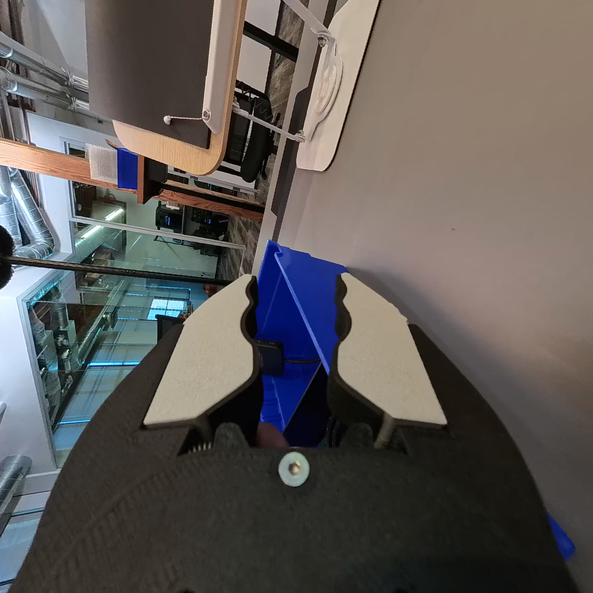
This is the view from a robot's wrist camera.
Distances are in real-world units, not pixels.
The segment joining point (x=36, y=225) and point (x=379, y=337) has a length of four hundred twenty-two centimetres.
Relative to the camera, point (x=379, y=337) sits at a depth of nine centimetres.
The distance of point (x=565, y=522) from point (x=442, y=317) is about twelve centimetres.
